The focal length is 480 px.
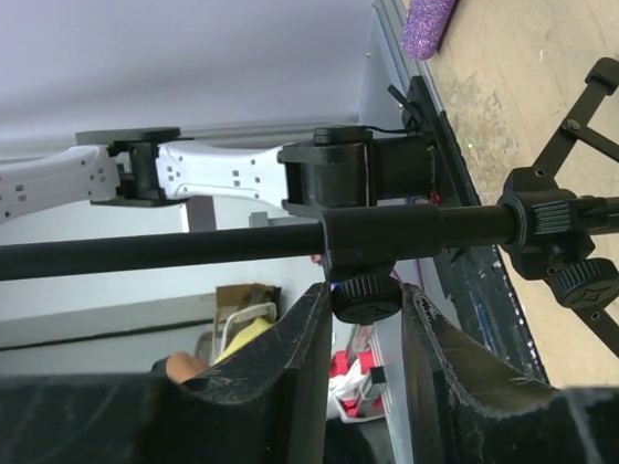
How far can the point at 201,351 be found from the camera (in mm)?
2757

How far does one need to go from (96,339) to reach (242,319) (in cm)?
95.8

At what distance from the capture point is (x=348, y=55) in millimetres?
718

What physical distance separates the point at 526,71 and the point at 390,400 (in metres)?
0.643

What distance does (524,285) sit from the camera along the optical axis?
1.142 ft

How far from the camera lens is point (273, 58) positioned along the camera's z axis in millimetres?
705

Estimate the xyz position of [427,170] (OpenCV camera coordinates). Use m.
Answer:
(0.117, -0.061, 0.465)

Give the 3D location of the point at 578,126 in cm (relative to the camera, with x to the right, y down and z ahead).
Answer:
(12.0, -4.7, 20.0)

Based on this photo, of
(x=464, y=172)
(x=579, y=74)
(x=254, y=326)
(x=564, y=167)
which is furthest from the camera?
(x=254, y=326)

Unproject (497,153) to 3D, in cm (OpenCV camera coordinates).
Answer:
(15.0, -6.3, 36.5)

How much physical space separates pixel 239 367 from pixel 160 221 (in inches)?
102.70

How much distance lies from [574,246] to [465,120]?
279 mm

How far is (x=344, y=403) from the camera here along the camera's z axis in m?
1.057

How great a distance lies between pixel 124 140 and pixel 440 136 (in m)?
0.367

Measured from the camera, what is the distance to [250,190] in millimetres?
495

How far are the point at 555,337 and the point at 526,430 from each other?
1.055ft

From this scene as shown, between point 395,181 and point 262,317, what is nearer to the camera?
point 395,181

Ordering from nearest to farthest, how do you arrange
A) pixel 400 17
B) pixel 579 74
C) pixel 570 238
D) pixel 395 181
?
pixel 570 238
pixel 579 74
pixel 395 181
pixel 400 17

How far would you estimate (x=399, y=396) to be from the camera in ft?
2.454

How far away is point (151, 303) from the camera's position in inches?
106.30

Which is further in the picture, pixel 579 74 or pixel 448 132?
pixel 448 132

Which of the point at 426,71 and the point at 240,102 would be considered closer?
the point at 426,71

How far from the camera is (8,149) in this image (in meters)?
0.780
